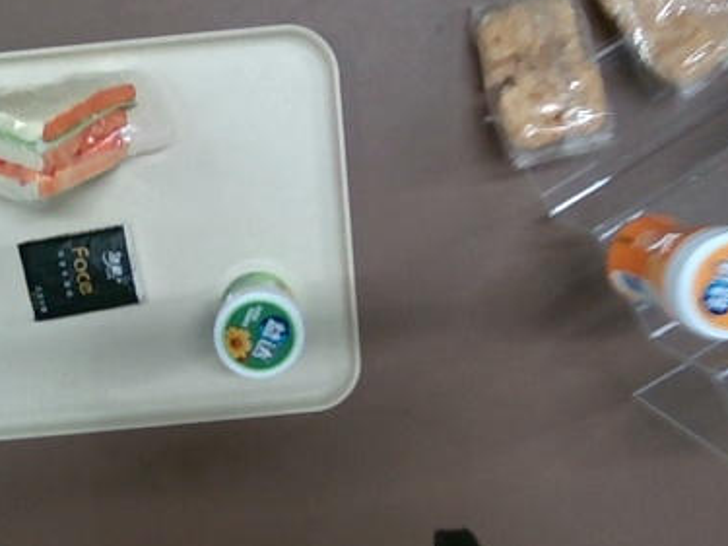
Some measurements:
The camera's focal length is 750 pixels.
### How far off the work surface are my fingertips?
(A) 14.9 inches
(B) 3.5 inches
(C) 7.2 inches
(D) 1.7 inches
(A)

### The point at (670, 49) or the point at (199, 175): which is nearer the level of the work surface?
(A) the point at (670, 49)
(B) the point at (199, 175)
(B)

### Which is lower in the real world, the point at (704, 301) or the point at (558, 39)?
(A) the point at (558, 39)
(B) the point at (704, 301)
(A)

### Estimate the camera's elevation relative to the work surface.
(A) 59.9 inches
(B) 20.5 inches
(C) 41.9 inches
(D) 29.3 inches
(B)

